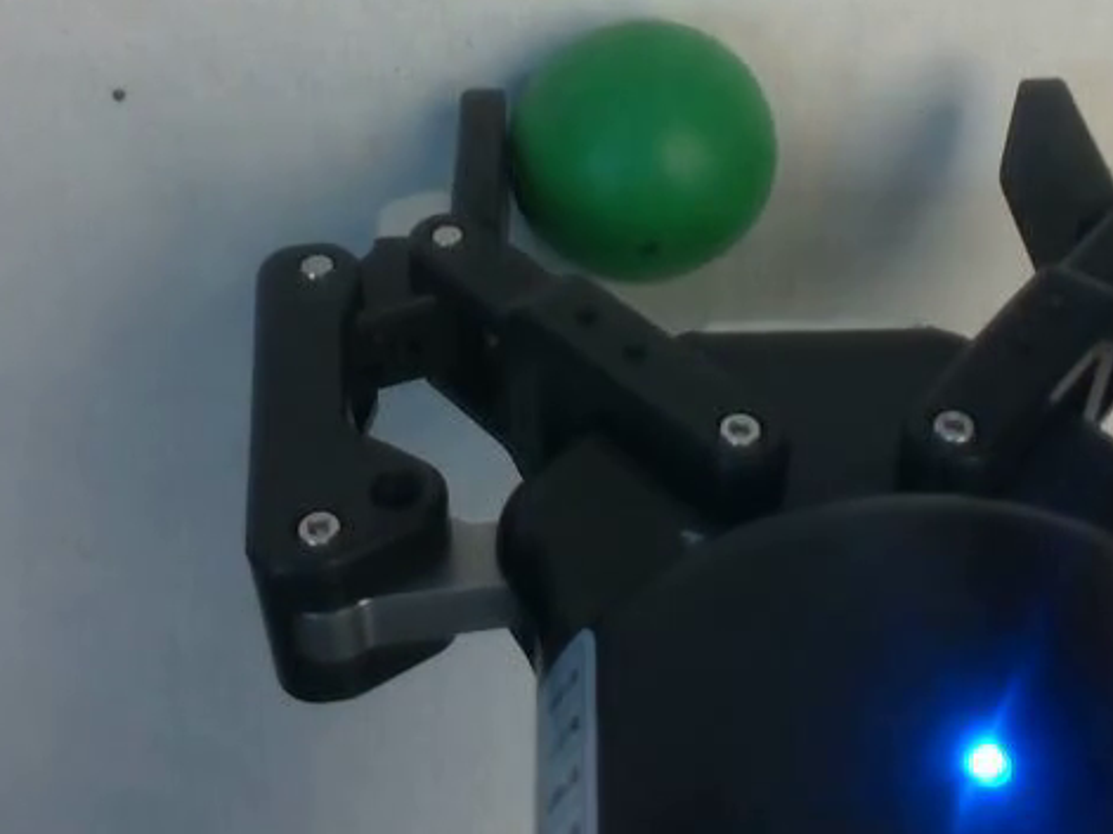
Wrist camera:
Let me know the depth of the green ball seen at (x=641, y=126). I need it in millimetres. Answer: 212 millimetres
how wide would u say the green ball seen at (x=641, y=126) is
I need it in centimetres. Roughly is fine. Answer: 4 centimetres
